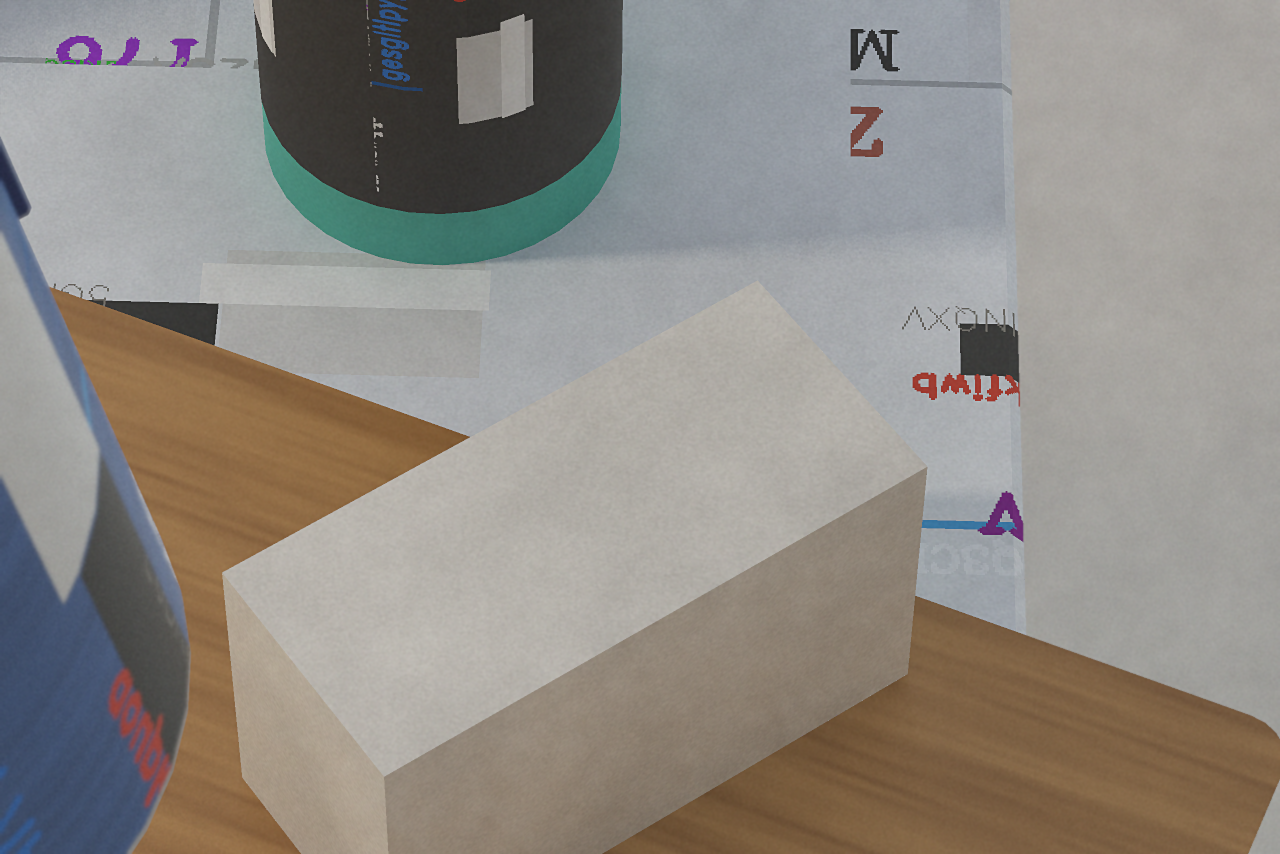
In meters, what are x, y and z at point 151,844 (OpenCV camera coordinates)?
(-0.083, 0.071, 0.836)

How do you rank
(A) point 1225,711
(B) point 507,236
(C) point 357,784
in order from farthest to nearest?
1. (B) point 507,236
2. (A) point 1225,711
3. (C) point 357,784

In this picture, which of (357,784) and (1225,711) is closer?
(357,784)

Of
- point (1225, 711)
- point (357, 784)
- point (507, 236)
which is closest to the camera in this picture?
point (357, 784)

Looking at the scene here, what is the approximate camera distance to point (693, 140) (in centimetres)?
93.3

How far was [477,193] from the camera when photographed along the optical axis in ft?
2.948

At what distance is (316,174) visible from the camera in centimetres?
90.6

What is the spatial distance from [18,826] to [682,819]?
408 mm

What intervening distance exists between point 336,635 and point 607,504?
0.051m

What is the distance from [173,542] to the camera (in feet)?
2.869

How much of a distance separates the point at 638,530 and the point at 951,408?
0.363ft

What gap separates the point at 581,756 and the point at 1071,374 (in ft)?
3.647

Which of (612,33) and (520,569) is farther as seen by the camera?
(612,33)

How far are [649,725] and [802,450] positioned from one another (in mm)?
52

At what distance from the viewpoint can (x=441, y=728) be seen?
77.9 centimetres

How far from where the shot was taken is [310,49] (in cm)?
87.8

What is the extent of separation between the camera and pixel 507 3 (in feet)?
2.822

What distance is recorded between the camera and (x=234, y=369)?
89.8 cm

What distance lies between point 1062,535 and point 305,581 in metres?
1.082

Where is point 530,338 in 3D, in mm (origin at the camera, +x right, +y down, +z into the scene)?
(-20, -16, 904)

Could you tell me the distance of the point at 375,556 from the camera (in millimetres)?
799

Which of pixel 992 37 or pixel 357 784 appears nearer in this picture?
pixel 357 784

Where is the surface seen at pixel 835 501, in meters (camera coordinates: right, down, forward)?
(0.032, 0.012, 0.806)
